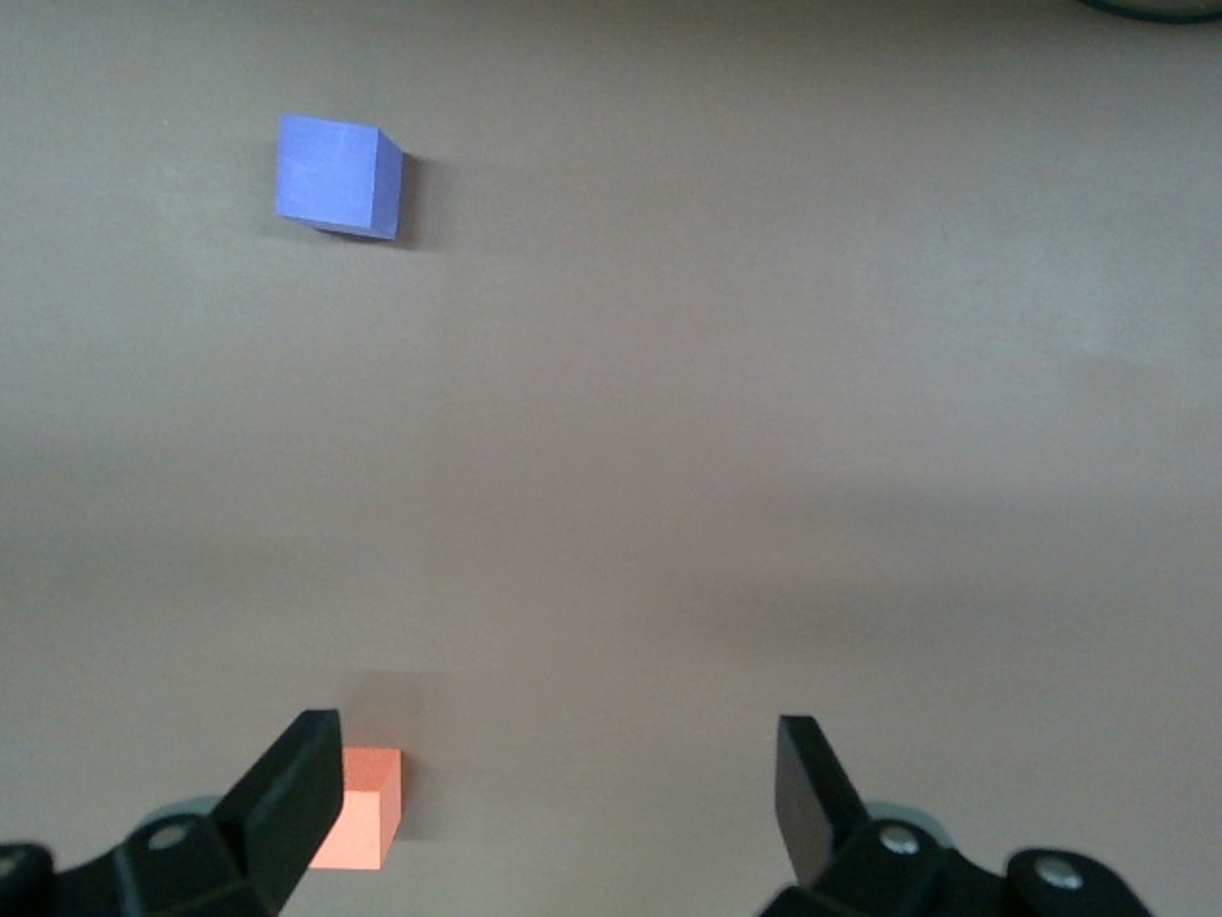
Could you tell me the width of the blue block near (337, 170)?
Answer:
Approximately 7.4 cm
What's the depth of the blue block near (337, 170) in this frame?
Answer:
Approximately 45.2 cm
